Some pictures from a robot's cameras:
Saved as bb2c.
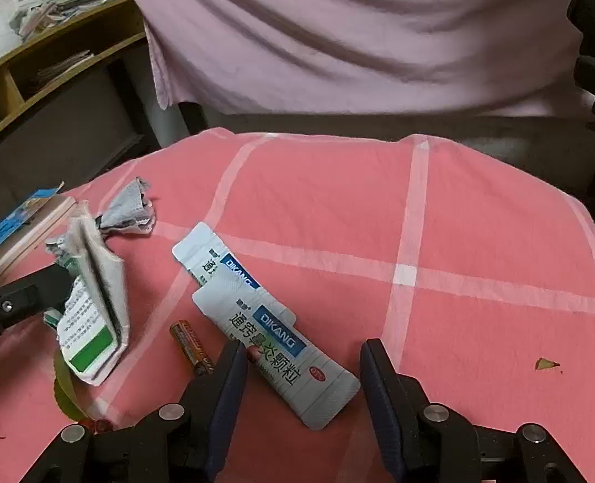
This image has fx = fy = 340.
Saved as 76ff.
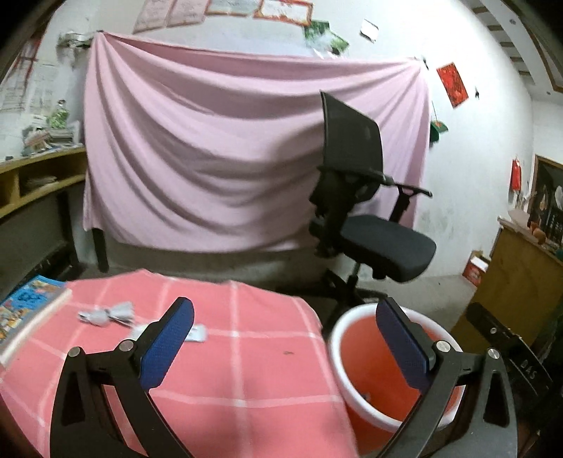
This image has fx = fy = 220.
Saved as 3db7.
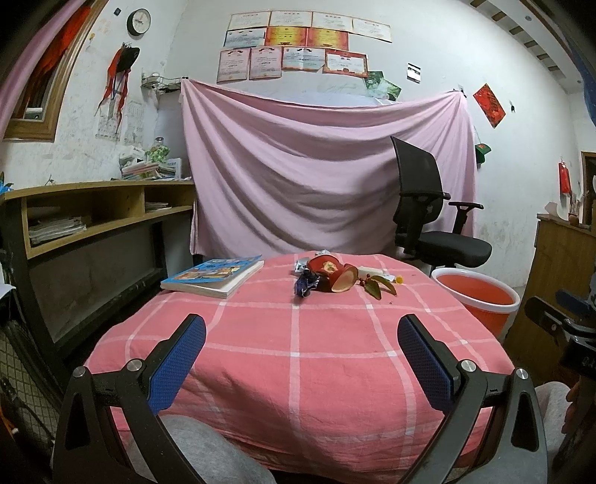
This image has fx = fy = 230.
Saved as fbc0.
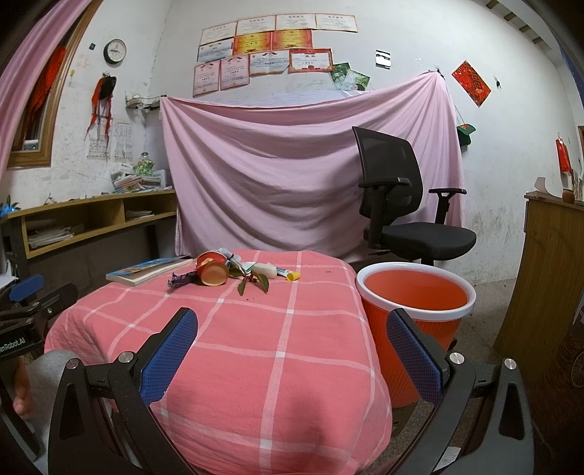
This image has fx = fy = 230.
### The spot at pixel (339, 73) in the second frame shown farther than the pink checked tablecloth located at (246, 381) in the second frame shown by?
Close to 61.4 cm.

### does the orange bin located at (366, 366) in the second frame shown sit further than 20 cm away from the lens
Yes.

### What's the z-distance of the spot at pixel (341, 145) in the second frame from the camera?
The camera is 71.8 cm from the spot at pixel (341, 145) in the second frame.

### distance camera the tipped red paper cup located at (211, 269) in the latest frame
Approximately 36.5 cm.

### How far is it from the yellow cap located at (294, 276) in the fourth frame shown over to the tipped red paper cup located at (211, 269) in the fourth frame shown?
Around 15.0 cm.

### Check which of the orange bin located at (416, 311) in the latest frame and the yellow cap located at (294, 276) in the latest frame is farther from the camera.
The yellow cap, I'd say.

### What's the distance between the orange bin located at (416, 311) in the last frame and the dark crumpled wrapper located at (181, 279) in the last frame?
Around 40.0 cm, point to point.

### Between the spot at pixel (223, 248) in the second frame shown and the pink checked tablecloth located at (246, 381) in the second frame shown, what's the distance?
I get 85.2 cm.

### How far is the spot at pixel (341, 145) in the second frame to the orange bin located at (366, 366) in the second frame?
approx 70.5 cm

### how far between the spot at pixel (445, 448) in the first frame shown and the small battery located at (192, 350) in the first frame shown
About 10.0 cm.

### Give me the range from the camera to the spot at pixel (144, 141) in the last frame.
Depth: 126.5 cm.

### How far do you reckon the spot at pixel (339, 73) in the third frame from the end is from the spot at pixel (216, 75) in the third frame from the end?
Just about 58.0 cm.

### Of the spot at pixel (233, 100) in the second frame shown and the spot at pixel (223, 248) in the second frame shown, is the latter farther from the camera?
Yes.

